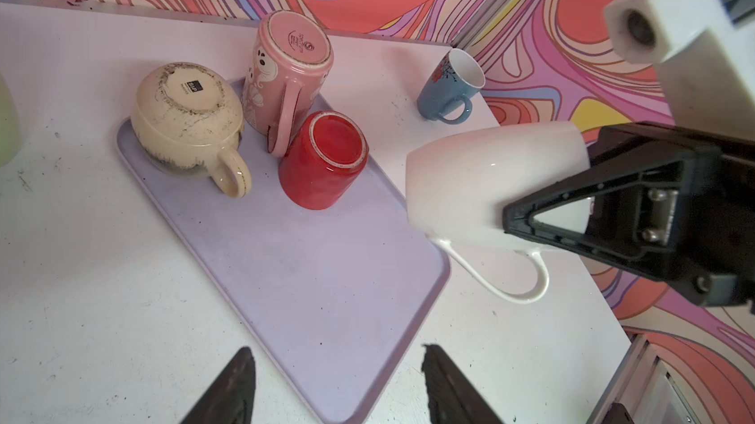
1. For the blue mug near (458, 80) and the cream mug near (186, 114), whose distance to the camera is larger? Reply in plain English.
Probably the blue mug.
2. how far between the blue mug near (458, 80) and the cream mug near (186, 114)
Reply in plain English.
The distance is about 41.0cm.
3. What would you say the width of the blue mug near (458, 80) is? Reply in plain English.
7.6cm, roughly.
